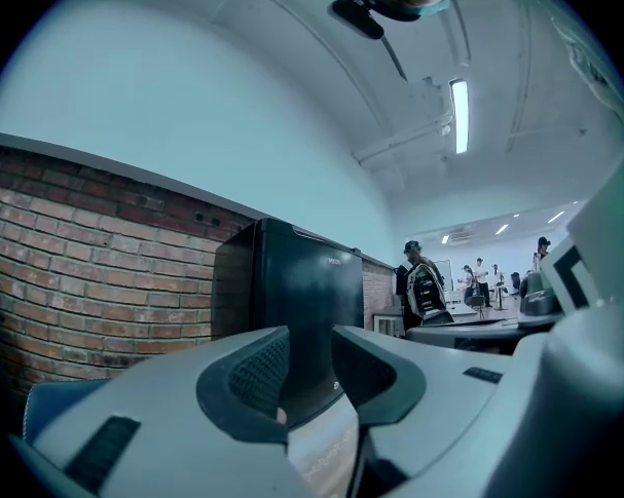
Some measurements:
Tell me the distance from the camera to the spot at 282,269. Tell me briefly.
299 mm or so.
Who's closer to the camera, the spot at 392,238 or the spot at 207,158? Tell me briefly.
Should be the spot at 207,158.
Less than 290 mm from the camera: is that where the spot at 200,274 is?
No
how far away is the spot at 435,148 from the camera in this shot
Tell me briefly.
Roughly 1759 mm from the viewpoint.
Judge whether the spot at 397,300 lies more than 4000 mm away from the camera.
No
Find the depth of the spot at 191,148. Tell me briefly.
I'd say 444 mm.
Estimate the true distance between the spot at 191,148 and the spot at 200,274. Tell me briefly.
507 mm
